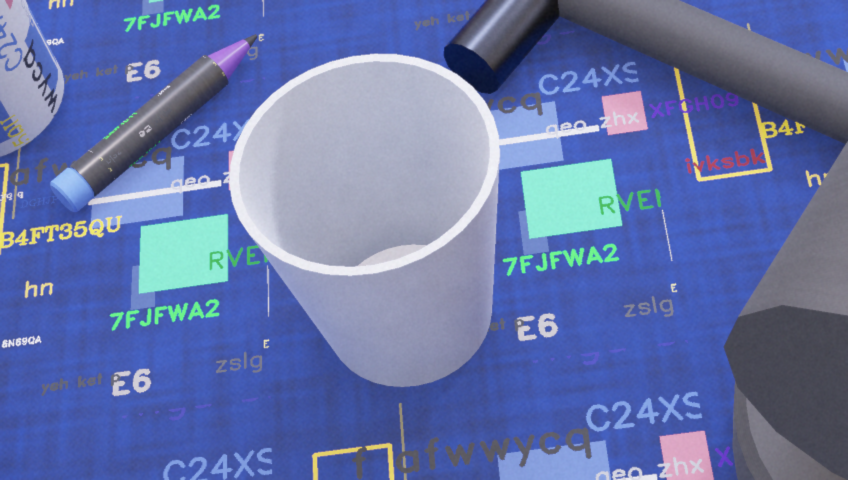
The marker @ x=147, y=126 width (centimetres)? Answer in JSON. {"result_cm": 1.5}
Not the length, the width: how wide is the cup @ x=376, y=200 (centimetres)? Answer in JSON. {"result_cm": 8.3}
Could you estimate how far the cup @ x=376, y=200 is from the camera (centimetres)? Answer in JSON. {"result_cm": 59.0}
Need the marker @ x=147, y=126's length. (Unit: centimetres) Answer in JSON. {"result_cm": 10.7}
